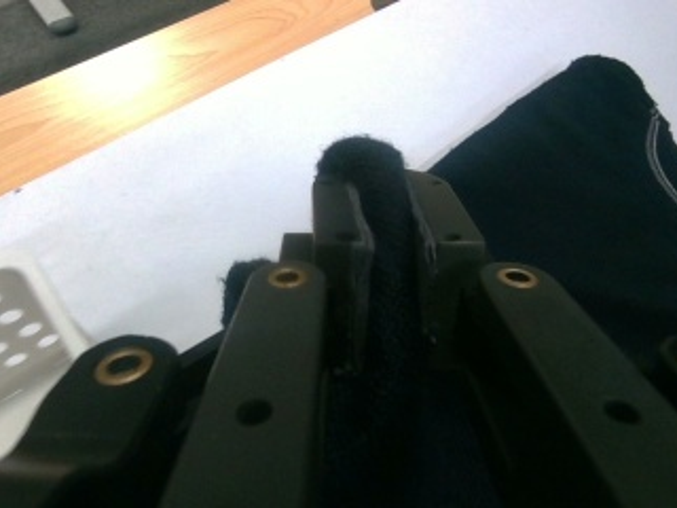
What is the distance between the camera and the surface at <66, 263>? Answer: 25.7 cm.
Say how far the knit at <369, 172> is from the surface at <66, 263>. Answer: 22.0 cm.
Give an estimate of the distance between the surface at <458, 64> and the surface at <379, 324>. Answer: 33.0 cm.
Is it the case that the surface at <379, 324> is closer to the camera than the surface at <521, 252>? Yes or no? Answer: Yes.
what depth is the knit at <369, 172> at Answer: 10.8 cm.
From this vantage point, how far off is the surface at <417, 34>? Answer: 37.5 cm.
